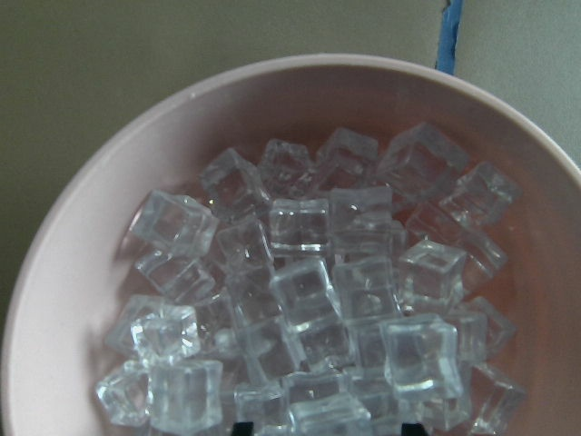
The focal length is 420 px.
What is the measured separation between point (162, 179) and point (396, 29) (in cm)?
15.0

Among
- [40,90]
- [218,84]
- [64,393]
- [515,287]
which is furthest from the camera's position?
[40,90]

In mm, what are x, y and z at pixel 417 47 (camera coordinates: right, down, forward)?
(67, -91, 225)

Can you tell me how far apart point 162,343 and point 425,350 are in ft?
0.315

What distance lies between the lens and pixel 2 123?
0.710 ft

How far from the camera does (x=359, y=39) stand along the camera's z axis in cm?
22.3

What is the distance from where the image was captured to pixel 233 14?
22.0 centimetres

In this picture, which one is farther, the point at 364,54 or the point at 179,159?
the point at 364,54

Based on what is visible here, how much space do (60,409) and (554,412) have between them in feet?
0.606

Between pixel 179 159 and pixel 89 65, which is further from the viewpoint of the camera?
pixel 89 65

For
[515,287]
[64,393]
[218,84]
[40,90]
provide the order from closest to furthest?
[218,84] → [64,393] → [515,287] → [40,90]

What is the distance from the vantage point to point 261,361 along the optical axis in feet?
0.536

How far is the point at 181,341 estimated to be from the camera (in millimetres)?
160

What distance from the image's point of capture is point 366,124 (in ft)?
0.540

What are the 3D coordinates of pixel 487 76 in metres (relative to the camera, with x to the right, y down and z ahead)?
(0.106, -0.076, 0.227)

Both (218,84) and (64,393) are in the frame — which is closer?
(218,84)

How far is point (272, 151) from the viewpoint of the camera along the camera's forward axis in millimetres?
176

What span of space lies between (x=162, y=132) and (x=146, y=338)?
0.078m

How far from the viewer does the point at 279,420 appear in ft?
0.509

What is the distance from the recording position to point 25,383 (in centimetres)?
12.8

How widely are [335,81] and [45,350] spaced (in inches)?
5.03

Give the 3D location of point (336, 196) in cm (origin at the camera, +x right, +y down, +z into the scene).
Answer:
(1.8, -0.8, 16.9)

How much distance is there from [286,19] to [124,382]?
0.189 m
